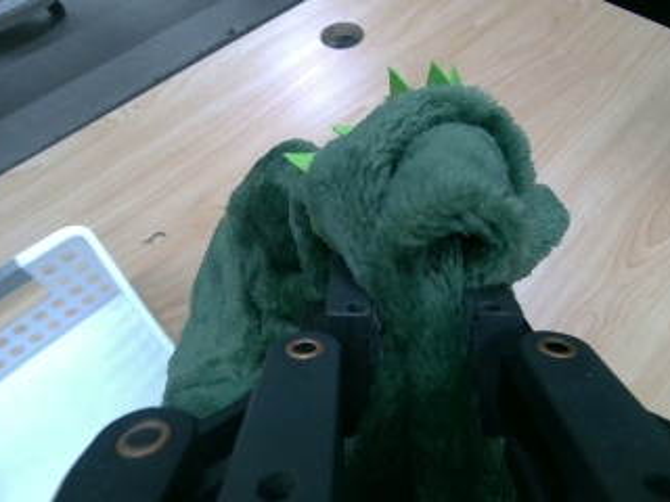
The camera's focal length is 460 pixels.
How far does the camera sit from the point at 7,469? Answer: 30.5 cm
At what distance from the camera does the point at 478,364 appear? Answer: 8.0 cm
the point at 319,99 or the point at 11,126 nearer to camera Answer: the point at 319,99
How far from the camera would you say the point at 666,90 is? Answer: 42.1 cm
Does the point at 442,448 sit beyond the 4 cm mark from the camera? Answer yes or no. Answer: yes
